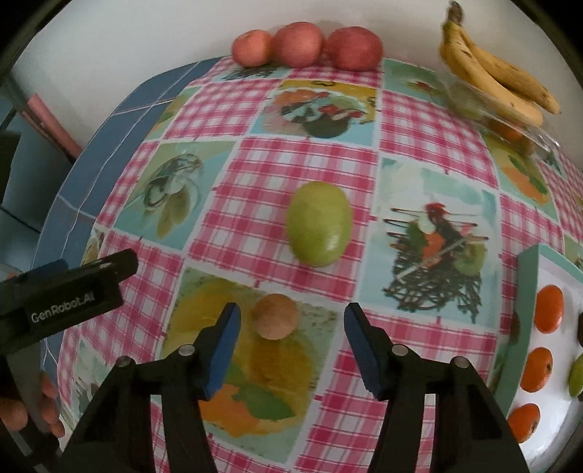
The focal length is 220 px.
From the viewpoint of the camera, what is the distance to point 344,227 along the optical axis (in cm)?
11.4

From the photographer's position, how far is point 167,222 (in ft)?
0.564

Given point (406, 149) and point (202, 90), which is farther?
point (202, 90)

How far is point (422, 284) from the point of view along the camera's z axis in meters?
0.126

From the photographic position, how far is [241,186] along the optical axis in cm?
17.1

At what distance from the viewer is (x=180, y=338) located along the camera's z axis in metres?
0.136

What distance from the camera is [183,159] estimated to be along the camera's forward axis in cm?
19.6

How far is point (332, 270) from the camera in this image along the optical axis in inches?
5.46

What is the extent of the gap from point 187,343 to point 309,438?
10.4 cm

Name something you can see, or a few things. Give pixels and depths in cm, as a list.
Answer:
- small round brown fruit (274, 317): 11.4 cm
- green oval fruit (320, 223): 11.5 cm

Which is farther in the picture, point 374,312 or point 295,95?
point 295,95

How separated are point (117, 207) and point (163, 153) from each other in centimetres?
8.1

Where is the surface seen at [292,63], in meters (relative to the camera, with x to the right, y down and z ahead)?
(0.002, -0.257, 0.229)

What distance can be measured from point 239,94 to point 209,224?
17.9cm

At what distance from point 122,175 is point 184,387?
0.275 m

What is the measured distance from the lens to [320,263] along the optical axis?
0.120 meters

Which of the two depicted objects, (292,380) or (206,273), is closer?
(292,380)

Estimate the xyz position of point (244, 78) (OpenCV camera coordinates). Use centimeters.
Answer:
(-6.5, -24.0, 24.0)
